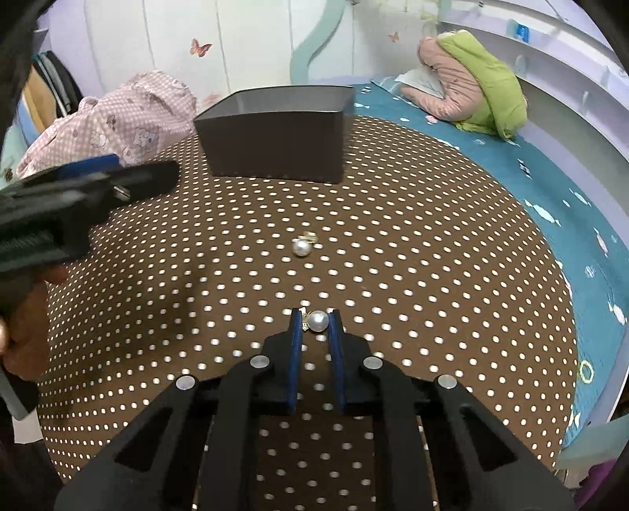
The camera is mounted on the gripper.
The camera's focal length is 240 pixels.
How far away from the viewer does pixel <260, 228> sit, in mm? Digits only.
183

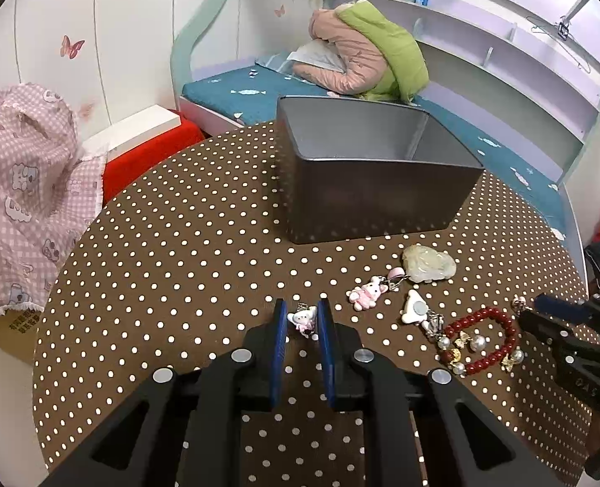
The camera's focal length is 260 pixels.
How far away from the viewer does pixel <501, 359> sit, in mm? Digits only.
125

